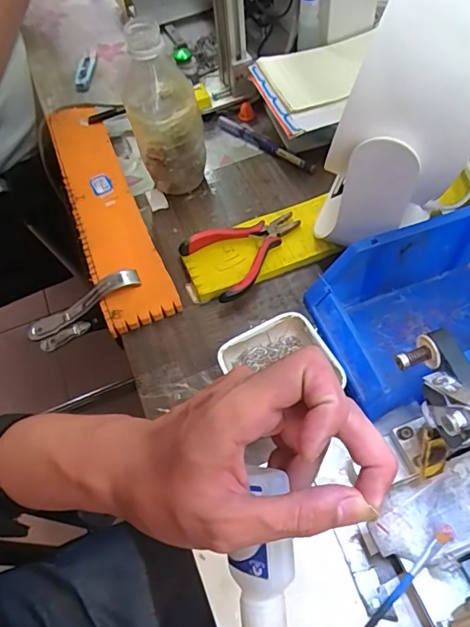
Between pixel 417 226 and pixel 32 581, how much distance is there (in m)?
0.470

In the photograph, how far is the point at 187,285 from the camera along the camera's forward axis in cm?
46.4

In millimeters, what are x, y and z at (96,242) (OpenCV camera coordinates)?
(-146, -75, 507)

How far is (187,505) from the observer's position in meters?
0.199

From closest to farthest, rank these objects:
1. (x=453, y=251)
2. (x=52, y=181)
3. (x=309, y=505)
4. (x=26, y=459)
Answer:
(x=309, y=505) → (x=26, y=459) → (x=453, y=251) → (x=52, y=181)

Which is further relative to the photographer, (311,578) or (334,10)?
(334,10)

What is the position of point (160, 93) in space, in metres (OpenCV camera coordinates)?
(-0.071, -0.211, 0.463)

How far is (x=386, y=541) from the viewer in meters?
0.304

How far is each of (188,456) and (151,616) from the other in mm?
312

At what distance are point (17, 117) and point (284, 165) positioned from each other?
1.393 feet

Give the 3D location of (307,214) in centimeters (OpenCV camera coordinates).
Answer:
(7.3, -10.0, 48.6)

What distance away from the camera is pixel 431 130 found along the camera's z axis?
0.318m

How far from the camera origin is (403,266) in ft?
1.329

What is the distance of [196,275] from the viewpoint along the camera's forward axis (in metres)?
0.457

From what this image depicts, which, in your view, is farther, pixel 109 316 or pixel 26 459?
pixel 109 316

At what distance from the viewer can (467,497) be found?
320mm

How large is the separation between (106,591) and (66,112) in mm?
556

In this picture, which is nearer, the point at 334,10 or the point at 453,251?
the point at 453,251

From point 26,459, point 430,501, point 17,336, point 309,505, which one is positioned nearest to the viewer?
point 309,505

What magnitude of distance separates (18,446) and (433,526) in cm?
26.2

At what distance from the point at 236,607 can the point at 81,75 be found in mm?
703

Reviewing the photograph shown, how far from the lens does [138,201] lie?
0.539m

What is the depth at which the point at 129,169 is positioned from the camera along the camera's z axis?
1.874 feet
